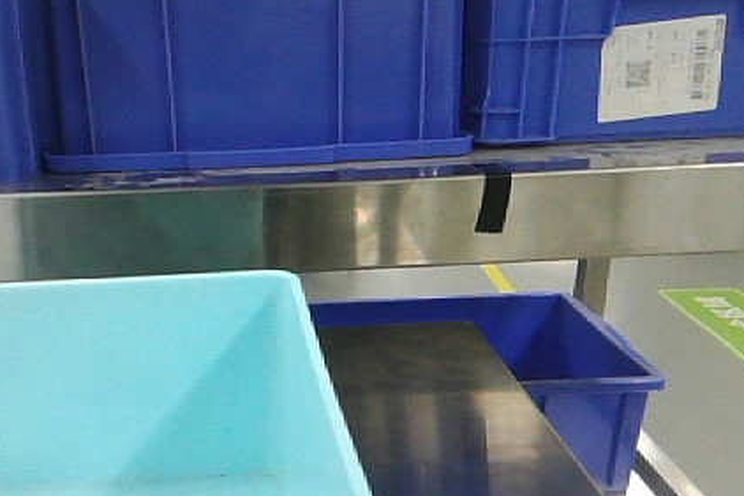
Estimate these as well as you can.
(1) At what distance from the camera does the crate label at (658, 67) appear in cm? Digits only.
Solution: 70.5
(2) Does the crate label at (658, 67) stretch wider than 20 centimeters? Write 1 for yes and 0 for no.
Solution: 0
